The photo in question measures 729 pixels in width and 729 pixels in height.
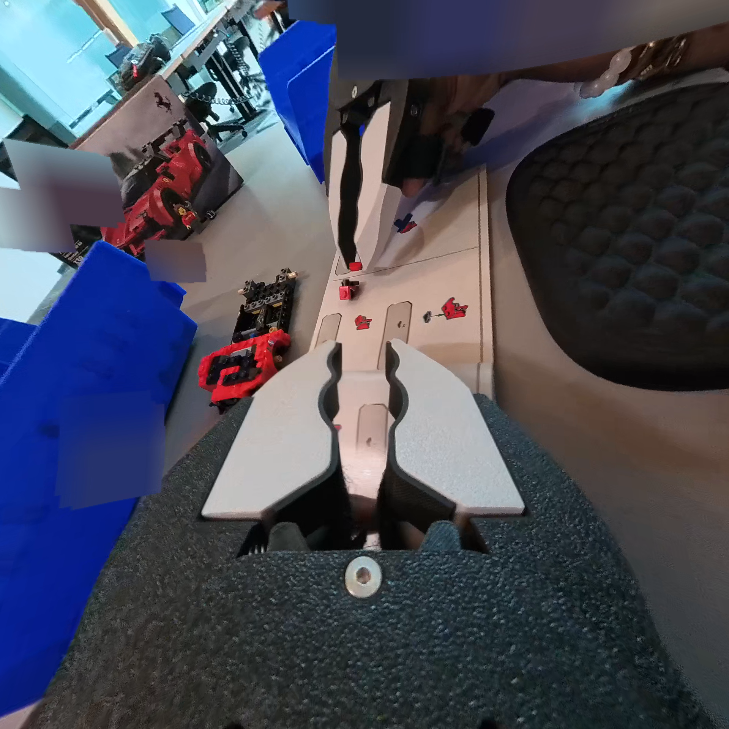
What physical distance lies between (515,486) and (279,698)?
0.06 meters

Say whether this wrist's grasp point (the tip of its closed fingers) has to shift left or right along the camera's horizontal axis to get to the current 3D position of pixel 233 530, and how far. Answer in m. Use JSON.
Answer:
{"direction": "left", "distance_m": 0.026}

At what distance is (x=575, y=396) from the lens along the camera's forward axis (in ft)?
0.45

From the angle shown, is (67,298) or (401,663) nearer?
(401,663)

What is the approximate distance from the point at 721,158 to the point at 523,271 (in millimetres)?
91

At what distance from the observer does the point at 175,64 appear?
6.946ft

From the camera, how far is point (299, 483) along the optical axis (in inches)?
2.71

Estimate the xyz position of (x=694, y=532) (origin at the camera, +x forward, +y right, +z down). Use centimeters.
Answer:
(10.3, 11.2, 5.7)

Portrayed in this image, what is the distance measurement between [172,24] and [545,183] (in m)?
5.04

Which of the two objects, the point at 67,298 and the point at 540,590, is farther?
the point at 67,298

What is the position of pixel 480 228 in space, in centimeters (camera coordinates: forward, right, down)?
(21.1, 8.0, -9.4)

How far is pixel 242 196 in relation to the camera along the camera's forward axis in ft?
1.51

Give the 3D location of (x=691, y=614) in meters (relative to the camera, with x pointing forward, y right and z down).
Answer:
(0.095, 0.102, 0.078)

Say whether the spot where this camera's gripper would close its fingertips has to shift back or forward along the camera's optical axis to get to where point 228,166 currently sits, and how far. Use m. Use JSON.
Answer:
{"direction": "forward", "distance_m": 0.313}

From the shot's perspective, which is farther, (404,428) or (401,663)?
(404,428)

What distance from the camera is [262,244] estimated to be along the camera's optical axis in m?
0.35

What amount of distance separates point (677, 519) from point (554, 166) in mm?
192

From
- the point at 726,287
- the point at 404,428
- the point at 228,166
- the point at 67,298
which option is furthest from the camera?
the point at 228,166

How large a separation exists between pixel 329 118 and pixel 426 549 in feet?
0.88

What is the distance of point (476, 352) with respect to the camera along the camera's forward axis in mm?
168

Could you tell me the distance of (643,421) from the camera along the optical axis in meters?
0.12

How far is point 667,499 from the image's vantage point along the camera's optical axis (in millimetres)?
110

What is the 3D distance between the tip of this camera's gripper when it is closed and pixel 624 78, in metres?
0.26

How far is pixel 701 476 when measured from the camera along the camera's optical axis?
0.358ft

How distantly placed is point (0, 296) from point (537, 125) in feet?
16.62

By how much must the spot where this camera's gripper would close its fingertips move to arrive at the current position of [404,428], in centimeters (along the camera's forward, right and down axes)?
(-6.1, 1.1, 2.6)

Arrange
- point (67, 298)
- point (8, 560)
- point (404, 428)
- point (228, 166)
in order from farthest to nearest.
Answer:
point (228, 166) → point (67, 298) → point (8, 560) → point (404, 428)
